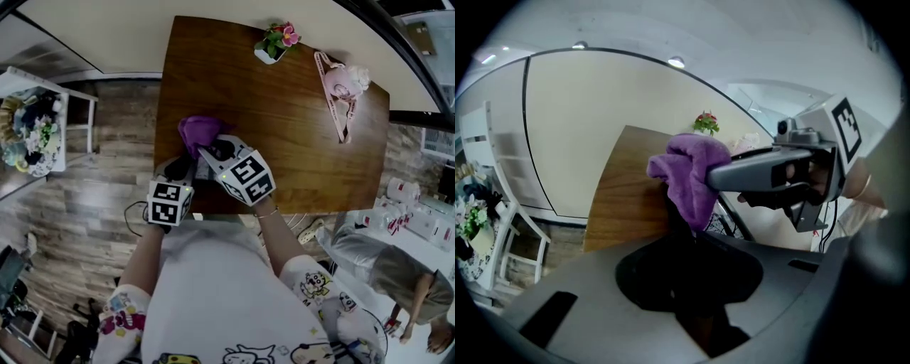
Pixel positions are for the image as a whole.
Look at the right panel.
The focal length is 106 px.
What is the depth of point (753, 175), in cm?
8.3
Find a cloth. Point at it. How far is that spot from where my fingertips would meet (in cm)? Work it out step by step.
Where the fingertips would meet: at (692, 229), depth ≈ 11.0 cm
Cloth: at (694, 174), depth ≈ 9.8 cm
Forward = object depth - fingertip depth = 9.8 - 11.0 = -1.2 cm
Right of the fingertips ≈ 0.1 cm
Down from the fingertips ≈ -5.9 cm
Straight-line distance = √(forward² + right² + down²) = √((-1.2)² + 0.1² + (-5.9)²) = 6.0 cm
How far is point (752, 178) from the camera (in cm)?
8.4
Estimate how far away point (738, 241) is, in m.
0.07
